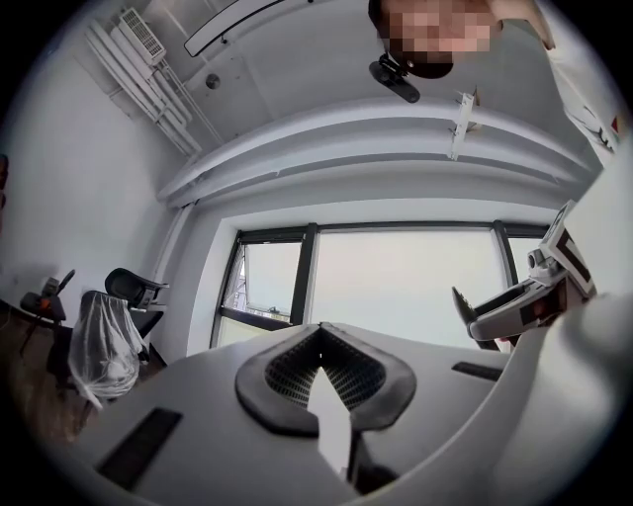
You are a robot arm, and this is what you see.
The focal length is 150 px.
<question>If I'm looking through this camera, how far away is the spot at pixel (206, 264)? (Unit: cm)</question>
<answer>121cm.</answer>
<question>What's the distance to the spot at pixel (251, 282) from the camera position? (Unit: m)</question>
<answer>1.57m.</answer>
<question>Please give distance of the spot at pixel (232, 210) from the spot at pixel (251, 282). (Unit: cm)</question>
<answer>79cm.</answer>
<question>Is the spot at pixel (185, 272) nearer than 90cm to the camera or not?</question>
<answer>No.</answer>
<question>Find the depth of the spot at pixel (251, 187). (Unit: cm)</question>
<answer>127cm.</answer>
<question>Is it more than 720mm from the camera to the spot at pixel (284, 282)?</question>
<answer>Yes.</answer>
